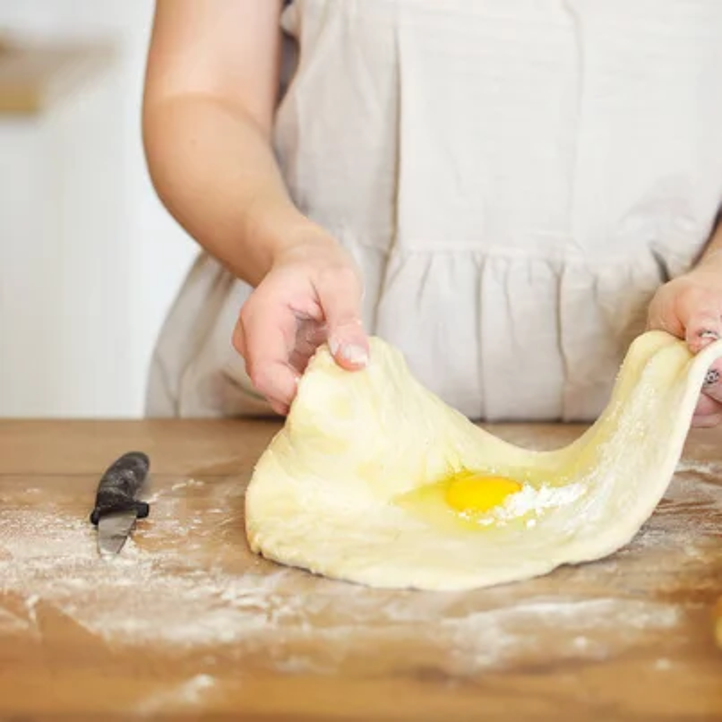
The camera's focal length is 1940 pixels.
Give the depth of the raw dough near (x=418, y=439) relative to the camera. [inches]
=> 60.6 in
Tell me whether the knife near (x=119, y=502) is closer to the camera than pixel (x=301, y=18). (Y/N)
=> Y
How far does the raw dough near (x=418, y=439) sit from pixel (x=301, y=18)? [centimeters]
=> 46.6 cm
